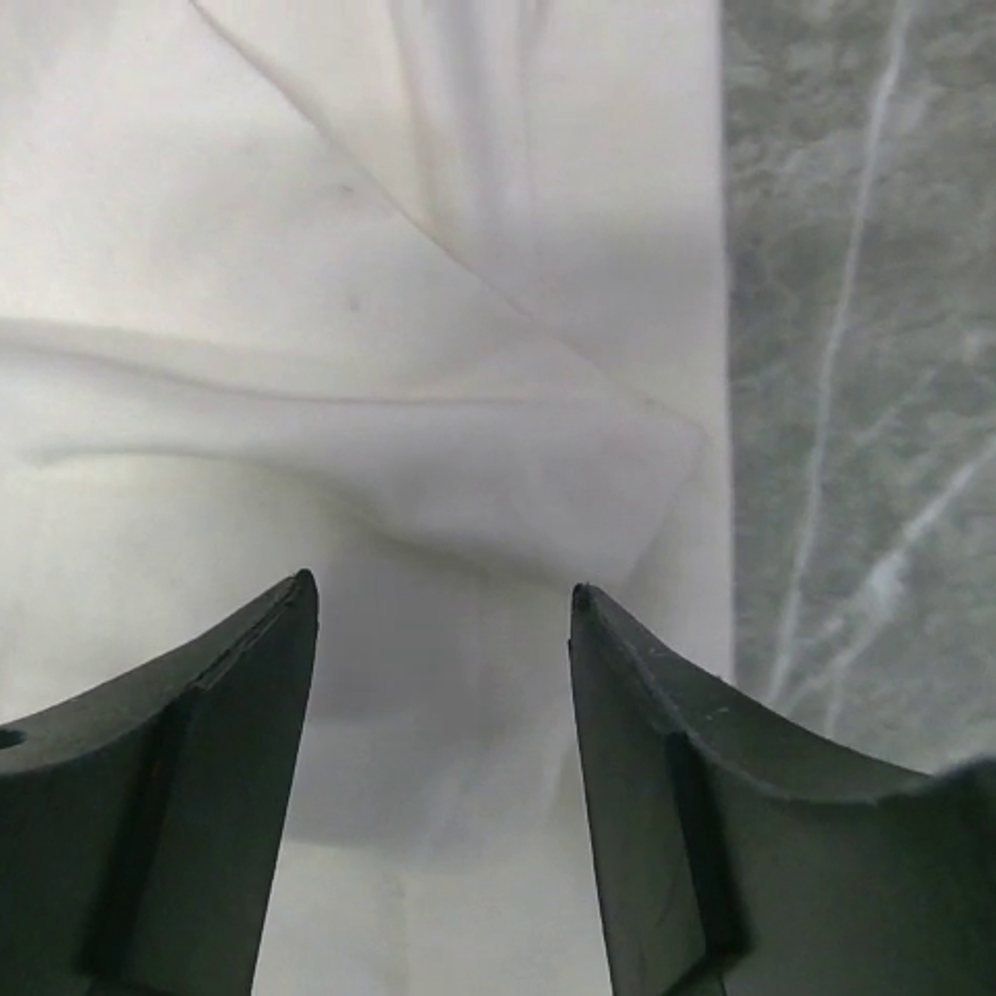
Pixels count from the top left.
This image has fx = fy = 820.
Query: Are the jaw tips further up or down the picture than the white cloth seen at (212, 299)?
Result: Down.
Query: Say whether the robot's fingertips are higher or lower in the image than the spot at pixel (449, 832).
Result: Higher.
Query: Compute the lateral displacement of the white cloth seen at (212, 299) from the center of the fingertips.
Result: Left 4.7 centimeters.
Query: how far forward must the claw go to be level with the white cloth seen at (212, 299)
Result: 5.1 centimeters.
